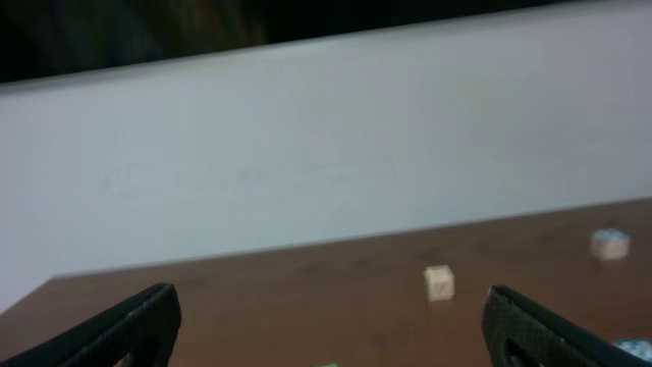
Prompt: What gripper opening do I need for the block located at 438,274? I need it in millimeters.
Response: 36

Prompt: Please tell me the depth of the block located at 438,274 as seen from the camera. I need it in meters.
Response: 0.444

